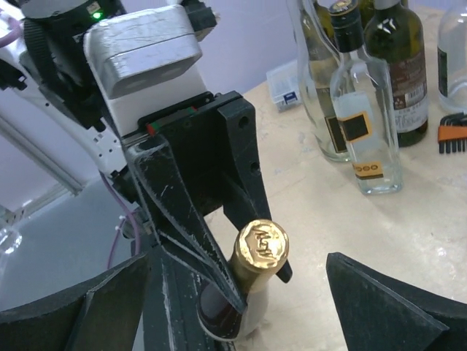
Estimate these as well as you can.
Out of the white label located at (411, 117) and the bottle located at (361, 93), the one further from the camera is the white label.
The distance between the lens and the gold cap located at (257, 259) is 17 centimeters.
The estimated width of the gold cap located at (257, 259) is 3 centimeters.
